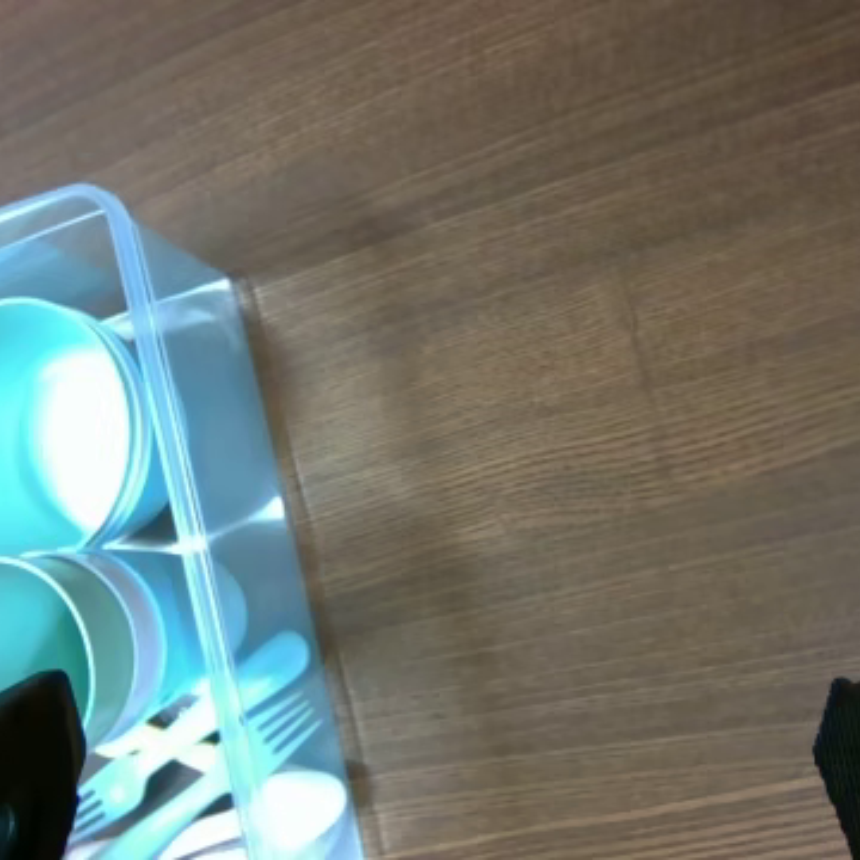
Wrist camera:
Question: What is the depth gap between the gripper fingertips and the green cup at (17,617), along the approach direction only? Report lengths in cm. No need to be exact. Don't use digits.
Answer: sixteen centimetres

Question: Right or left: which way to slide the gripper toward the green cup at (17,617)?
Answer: left

